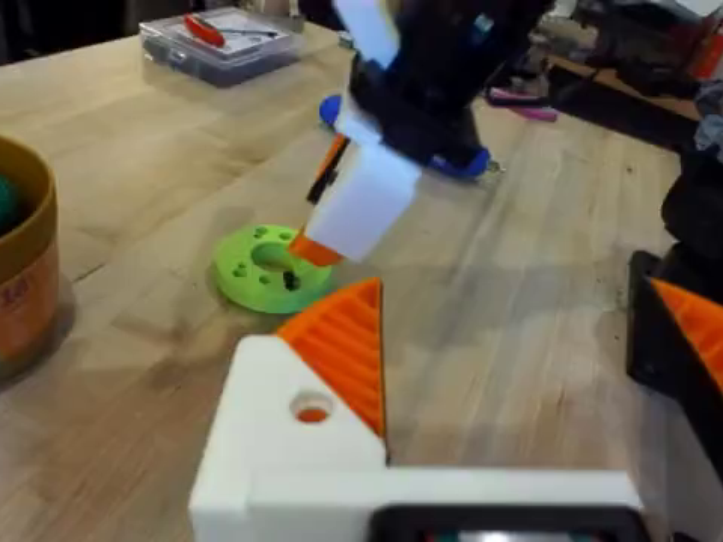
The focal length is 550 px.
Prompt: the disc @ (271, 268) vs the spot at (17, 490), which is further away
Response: The disc @ (271, 268).

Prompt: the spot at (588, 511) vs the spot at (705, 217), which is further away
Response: The spot at (705, 217).

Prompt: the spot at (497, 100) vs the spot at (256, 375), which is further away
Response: The spot at (497, 100).

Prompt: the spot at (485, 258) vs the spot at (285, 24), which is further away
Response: The spot at (285, 24).

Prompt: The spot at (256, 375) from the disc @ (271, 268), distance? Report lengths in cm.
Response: About 31.9 centimetres.

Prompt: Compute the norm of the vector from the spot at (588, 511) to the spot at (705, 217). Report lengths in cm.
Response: About 39.6 centimetres.

